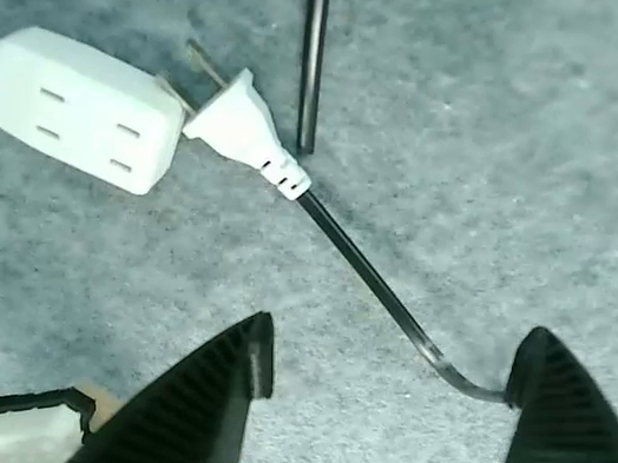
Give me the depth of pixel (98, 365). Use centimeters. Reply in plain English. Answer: Depth: 22.8 centimeters.
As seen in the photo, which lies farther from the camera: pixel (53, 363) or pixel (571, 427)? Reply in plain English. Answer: Looks like pixel (53, 363).
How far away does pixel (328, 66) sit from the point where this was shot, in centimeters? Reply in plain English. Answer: Somewhere near 14.5 centimeters.
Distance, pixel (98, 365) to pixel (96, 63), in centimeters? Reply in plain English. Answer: approx 13.6 centimeters
